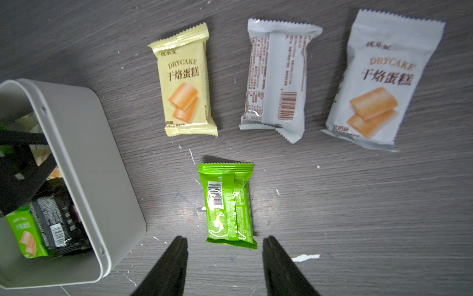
Query: What's the distance from the claw tips to the pale yellow packet at (179,51) in millimetres? Answer in JSON.
Result: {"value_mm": 146}
Query: What's the distance from the claw tips to the green packet at (224,178) in millimetres? Answer in JSON.
Result: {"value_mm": 73}
